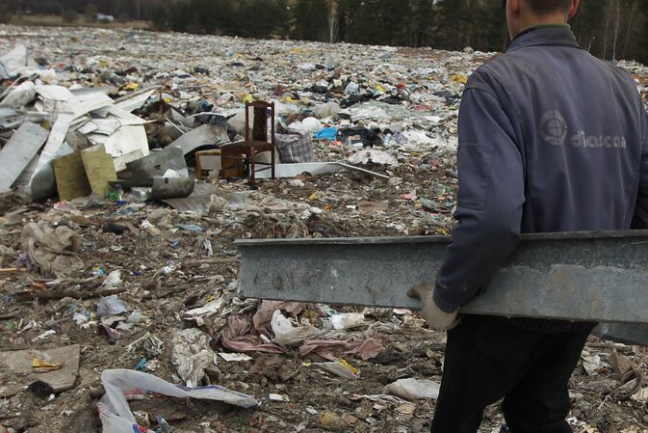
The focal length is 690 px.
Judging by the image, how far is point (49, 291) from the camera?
4387 millimetres

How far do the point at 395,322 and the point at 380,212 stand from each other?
2.35m

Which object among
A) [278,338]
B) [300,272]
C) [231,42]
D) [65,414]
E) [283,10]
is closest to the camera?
[300,272]

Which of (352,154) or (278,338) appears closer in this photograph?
(278,338)

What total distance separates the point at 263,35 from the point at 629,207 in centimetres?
3874

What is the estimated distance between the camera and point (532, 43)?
169 centimetres

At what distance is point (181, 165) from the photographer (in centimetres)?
676

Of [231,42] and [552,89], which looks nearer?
[552,89]

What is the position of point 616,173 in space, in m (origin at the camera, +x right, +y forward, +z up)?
(0.72, 1.62, 0.11)

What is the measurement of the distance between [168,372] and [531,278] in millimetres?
2360

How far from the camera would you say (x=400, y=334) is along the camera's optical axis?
3917 mm

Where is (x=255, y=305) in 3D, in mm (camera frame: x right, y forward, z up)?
(-374, 3983, -509)

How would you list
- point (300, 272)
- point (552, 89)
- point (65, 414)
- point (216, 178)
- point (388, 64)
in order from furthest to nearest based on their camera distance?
point (388, 64) → point (216, 178) → point (65, 414) → point (300, 272) → point (552, 89)

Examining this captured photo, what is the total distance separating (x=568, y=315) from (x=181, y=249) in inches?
159

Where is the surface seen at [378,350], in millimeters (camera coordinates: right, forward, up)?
(296, 3639, -718)

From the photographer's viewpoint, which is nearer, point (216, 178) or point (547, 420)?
point (547, 420)

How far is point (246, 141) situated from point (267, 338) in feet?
12.2

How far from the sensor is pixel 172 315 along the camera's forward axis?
158 inches

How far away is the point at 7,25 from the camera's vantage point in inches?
1174

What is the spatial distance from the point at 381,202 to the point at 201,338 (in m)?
3.31

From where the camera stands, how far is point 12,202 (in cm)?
627

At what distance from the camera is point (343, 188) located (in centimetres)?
718

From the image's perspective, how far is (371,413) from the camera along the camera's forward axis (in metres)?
3.06
